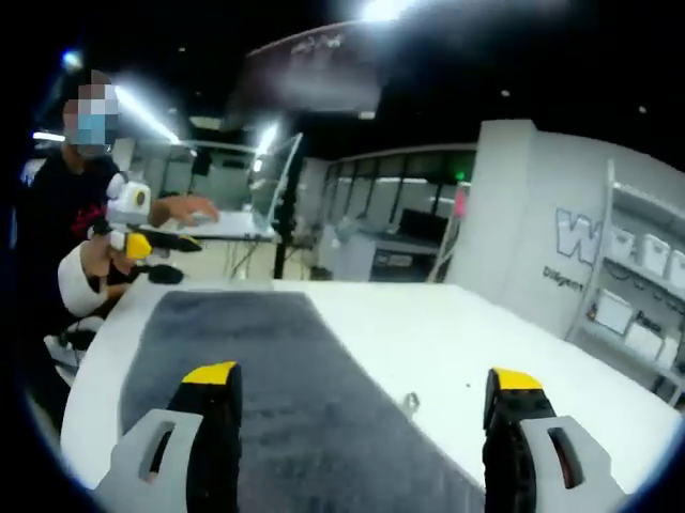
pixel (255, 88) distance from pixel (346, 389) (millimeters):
835
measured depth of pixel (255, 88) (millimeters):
509
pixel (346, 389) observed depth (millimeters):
270
